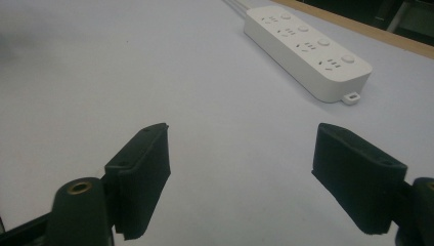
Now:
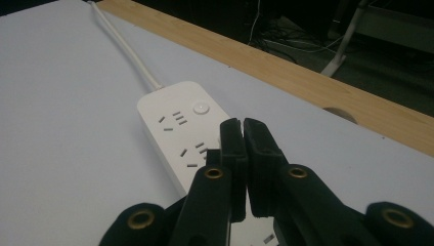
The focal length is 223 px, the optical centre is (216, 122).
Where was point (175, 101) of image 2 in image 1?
[269, 13]
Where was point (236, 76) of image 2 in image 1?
[301, 14]
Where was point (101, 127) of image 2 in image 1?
[217, 30]
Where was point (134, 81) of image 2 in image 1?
[231, 12]
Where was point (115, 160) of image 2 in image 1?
[230, 43]
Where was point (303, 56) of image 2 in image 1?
hidden
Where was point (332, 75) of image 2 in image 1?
hidden
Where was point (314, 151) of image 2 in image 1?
[355, 51]
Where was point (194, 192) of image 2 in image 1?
on the gripper
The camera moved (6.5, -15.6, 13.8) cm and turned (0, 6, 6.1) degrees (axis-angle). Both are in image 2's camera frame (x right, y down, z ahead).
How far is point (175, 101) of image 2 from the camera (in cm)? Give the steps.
In image 1: (269, 13)
Lens distortion: small
Corrected for the turn = (269, 13) rotated by (0, -6, -6.1) degrees = (233, 11)
Shift in y = 11 - 101 = -90 px
Pixels from centre = 11 - 122 = -111 px
Depth = (focal length * move down - pixels from centre * move ahead) / shift = (223 * (-15.6) - (-111) * 13.8) / (-90) = (-3478.8 - (-1531.8)) / (-90) = -1947 / (-90) = 21.6 cm
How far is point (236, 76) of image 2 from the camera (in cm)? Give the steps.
In image 1: (301, 14)
Lens distortion: small
Corrected for the turn = (301, 14) rotated by (0, -6, -6.1) degrees = (264, 10)
Shift in y = 10 - 76 = -66 px
Pixels from centre = 10 - 122 = -112 px
Depth = (focal length * move down - pixels from centre * move ahead) / shift = (223 * (-15.6) - (-112) * 13.8) / (-66) = (-3478.8 - (-1545.6)) / (-66) = -1933.2 / (-66) = 29.3 cm
